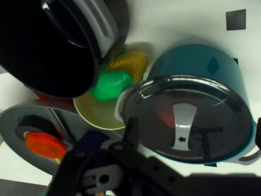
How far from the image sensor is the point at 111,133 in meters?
0.355

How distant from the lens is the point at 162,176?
86 mm

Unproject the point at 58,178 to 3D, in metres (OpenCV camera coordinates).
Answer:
(-0.030, 0.034, 0.096)

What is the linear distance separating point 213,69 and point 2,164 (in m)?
0.575

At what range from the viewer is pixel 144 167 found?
0.092 metres

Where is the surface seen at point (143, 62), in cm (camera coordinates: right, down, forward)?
(1.4, -3.9, 24.1)

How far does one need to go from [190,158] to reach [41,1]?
0.222 meters

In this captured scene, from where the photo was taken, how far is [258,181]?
0.087 m

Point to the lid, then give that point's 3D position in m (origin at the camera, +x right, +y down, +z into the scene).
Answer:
(186, 121), at (0.046, 0.020, 0.176)

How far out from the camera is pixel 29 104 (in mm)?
294

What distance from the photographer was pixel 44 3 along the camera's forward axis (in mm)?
237

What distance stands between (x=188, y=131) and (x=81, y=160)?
0.102 metres

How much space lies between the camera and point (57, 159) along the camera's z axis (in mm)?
448

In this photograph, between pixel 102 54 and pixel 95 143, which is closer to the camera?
pixel 102 54

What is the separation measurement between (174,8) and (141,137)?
13.4cm

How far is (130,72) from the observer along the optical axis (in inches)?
9.41

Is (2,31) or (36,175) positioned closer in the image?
(2,31)

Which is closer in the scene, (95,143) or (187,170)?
(95,143)
